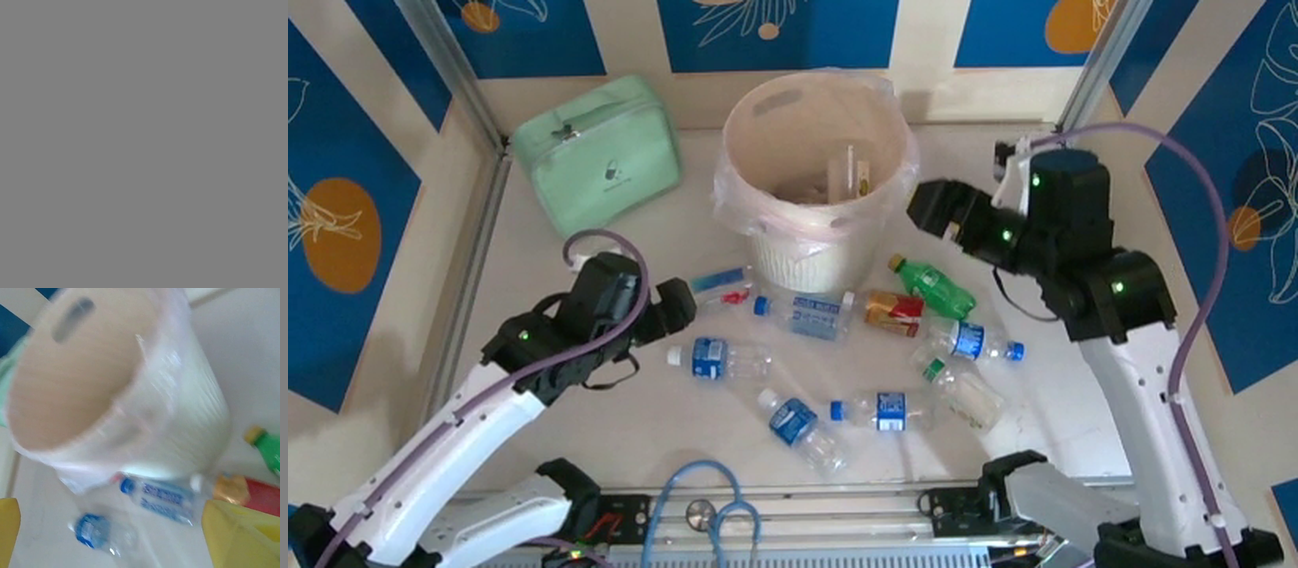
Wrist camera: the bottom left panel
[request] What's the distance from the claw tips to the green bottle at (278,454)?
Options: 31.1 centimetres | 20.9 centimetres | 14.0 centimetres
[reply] 31.1 centimetres
